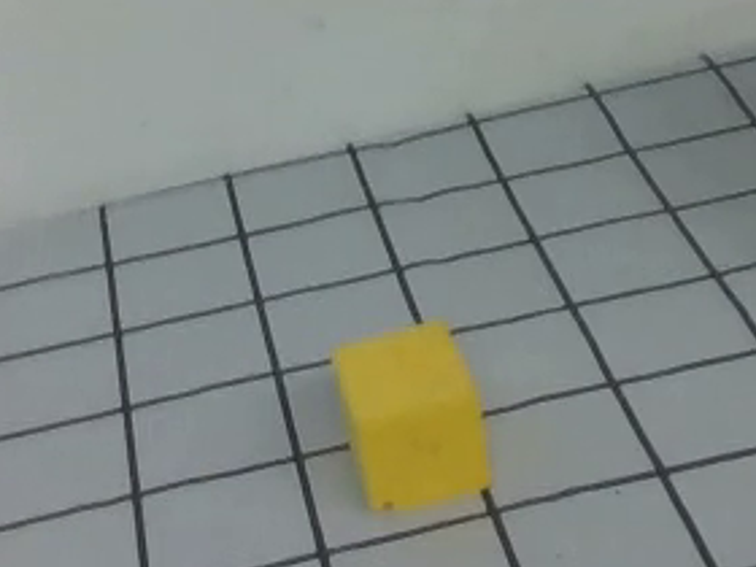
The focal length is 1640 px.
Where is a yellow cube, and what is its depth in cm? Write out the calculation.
Position in the image: (409, 392)
Endpoints: (394, 334), (435, 499)
Size in the image = √((435 − 394)² + (499 − 334)²) = 170 px
Physical size ≈ 4.7 cm
Distance = focal length × physical size ÷ size in the image = 1640 × 4.7 ÷ 170 = 45.3 cm
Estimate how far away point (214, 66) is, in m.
0.619
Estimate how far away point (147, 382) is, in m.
0.532
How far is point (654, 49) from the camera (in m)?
0.659
